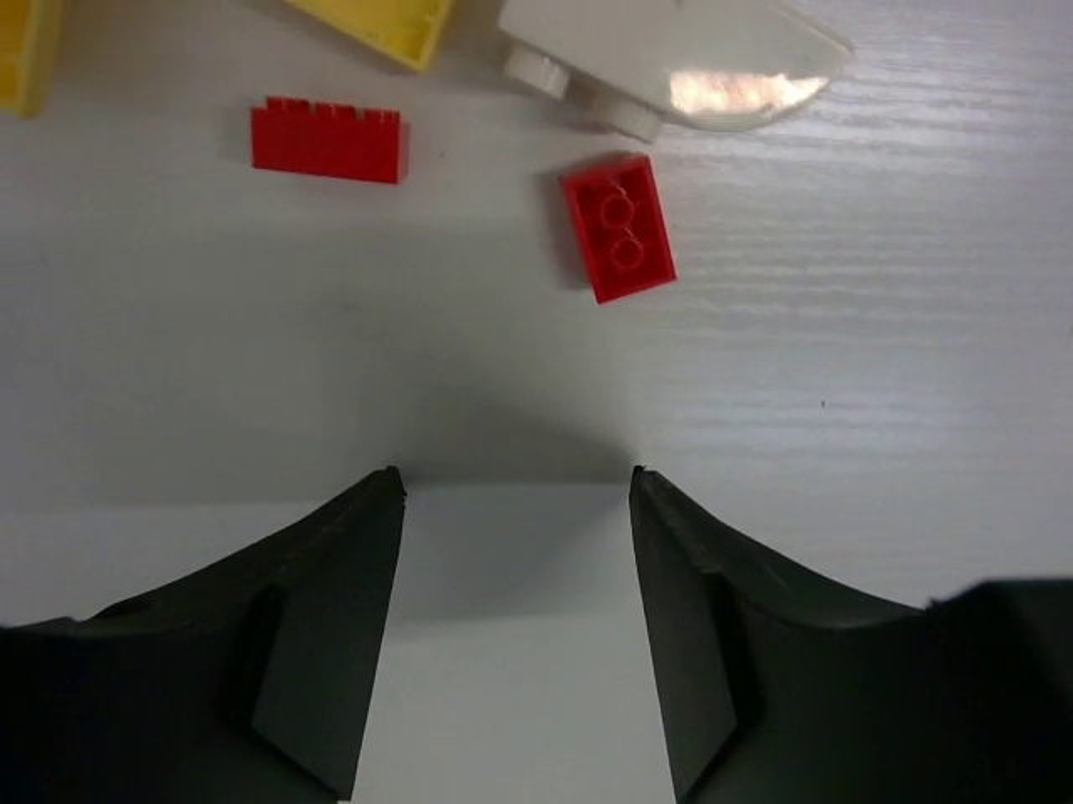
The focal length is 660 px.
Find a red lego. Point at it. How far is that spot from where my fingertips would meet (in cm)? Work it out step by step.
Where the fingertips would meet: at (513, 484), depth ≈ 14.9 cm
Red lego: at (332, 141), depth ≈ 10.9 cm
Forward = object depth - fingertip depth = 10.9 - 14.9 = -4.0 cm
Right of the fingertips ≈ -2.8 cm
Down from the fingertips ≈ -6.2 cm
Straight-line distance = √(forward² + right² + down²) = √((-4.0)² + (-2.8)² + (-6.2)²) = 7.9 cm
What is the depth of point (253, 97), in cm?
11.7
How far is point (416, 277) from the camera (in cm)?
13.2
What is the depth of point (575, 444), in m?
0.150
